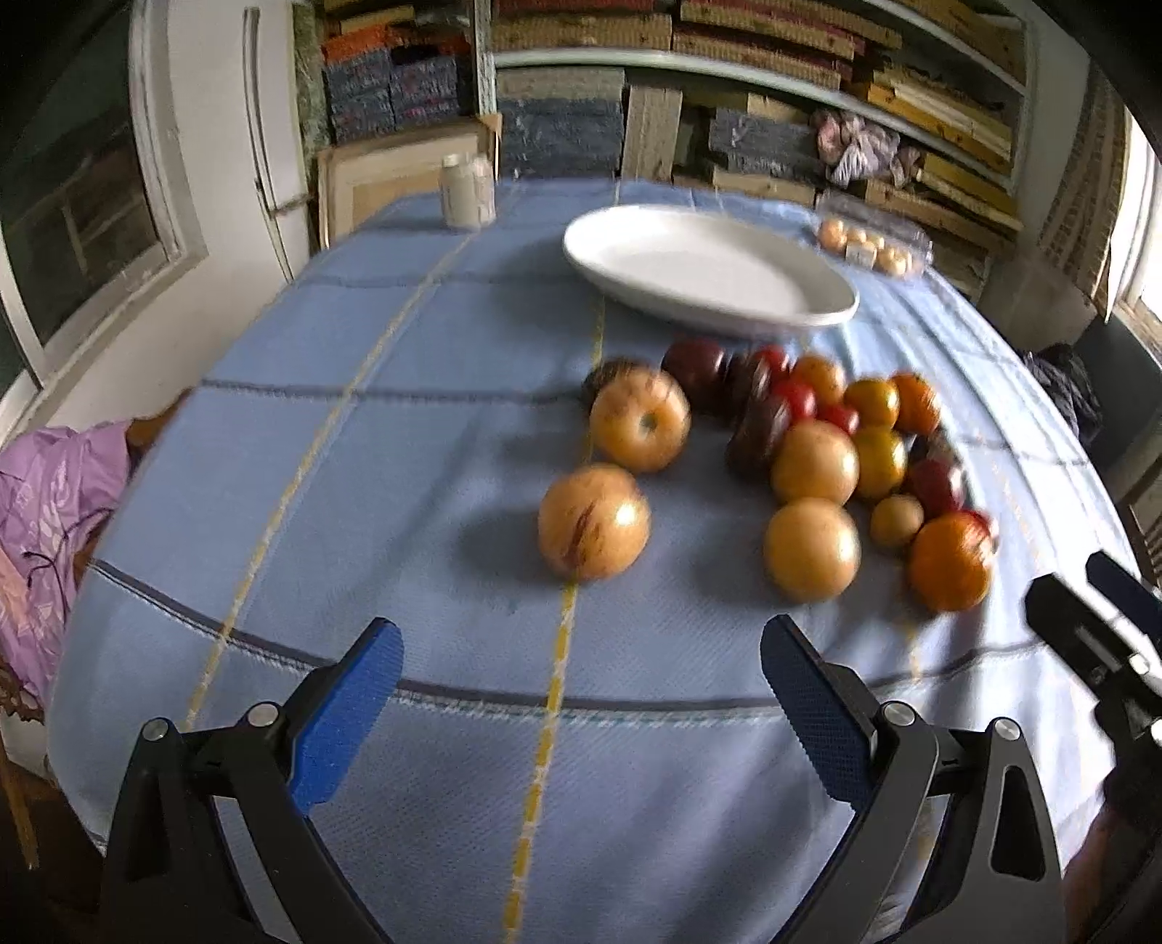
Camera-relative depth: does the white plate seen at (704, 270) move closer or farther to get to the tan fruit seen at (595, 513)?
Options: farther | closer
closer
I need the image direction: is the tan fruit seen at (595, 513) up or down from the white plate seen at (704, 270) in this shot?
Options: down | up
down
